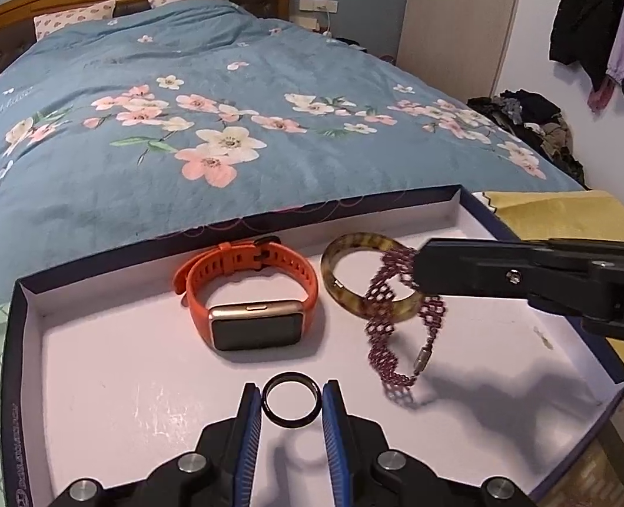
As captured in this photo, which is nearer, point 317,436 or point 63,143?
point 317,436

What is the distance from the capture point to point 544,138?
130.0 cm

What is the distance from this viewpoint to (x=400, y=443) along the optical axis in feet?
0.46

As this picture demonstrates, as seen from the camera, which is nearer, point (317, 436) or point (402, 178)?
point (317, 436)

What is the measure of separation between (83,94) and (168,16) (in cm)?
113.4

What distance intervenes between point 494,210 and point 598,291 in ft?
0.77

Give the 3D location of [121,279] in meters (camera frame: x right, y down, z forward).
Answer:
(-0.101, 0.012, 0.174)

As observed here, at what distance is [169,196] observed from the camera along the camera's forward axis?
36.0 cm

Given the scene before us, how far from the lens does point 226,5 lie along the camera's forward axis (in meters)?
1.45

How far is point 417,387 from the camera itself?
162 millimetres

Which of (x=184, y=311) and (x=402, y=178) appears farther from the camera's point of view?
(x=402, y=178)

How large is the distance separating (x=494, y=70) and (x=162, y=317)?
6.963 ft

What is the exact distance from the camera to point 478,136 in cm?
71.4

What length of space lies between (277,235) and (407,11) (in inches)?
104.25

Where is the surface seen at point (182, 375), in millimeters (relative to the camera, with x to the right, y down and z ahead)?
(-59, 55, 152)

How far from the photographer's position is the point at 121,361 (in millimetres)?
151

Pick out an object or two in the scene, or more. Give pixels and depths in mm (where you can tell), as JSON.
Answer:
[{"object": "bed", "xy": [168, 97], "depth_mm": 604}, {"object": "shallow box lid", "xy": [50, 334], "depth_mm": 155}, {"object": "small black ring", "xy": [289, 403]}, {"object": "purple beaded bracelet", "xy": [391, 345]}, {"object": "mottled amber bangle", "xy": [336, 268]}, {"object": "orange watch", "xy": [251, 298]}]

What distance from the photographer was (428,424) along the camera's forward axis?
0.15 metres
